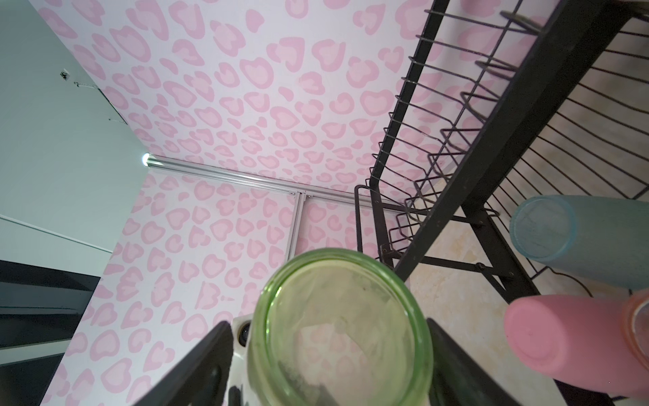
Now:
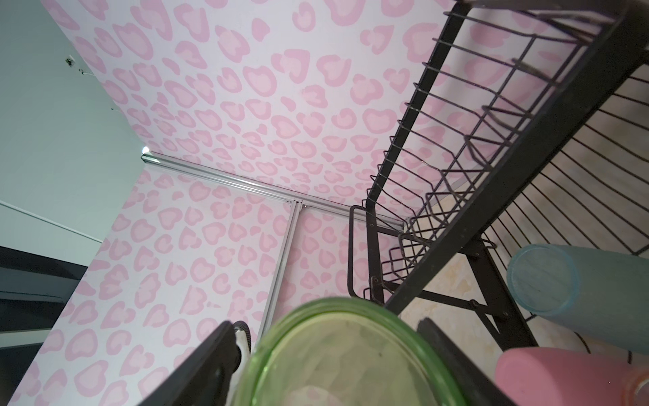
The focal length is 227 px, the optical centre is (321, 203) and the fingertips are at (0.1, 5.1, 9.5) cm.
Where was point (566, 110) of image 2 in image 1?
[552, 51]
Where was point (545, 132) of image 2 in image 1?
[534, 74]
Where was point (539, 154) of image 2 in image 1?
[530, 97]
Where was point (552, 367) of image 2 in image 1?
[556, 308]
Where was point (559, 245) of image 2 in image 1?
[557, 194]
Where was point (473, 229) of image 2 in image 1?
[473, 179]
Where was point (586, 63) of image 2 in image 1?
[567, 2]
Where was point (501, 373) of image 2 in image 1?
[509, 323]
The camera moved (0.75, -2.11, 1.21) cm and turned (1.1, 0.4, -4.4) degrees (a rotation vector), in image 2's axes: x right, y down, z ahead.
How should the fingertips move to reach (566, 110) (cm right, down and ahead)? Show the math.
Match in image 1: (552, 51)
Lens distortion: small, but non-square pixels can throw off triangulation
Depth by eye ≈ 10.7 cm
Right of the camera ≈ 11.6 cm
Down from the camera ≈ -4.1 cm
Offset = (right, down, depth) − fingertips = (11.6, -4.1, 10.7) − (0.1, 5.1, 9.5) = (11.5, -9.2, 1.2) cm
Between the fingers? no
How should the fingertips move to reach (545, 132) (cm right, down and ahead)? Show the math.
Match in image 1: (534, 74)
Lens distortion: small, but non-square pixels can throw off triangulation
Depth by eye ≈ 11.4 cm
Right of the camera ≈ 11.2 cm
Down from the camera ≈ -3.4 cm
Offset = (right, down, depth) − fingertips = (11.2, -3.4, 11.4) − (0.1, 5.1, 9.5) = (11.1, -8.5, 1.9) cm
Between the fingers? no
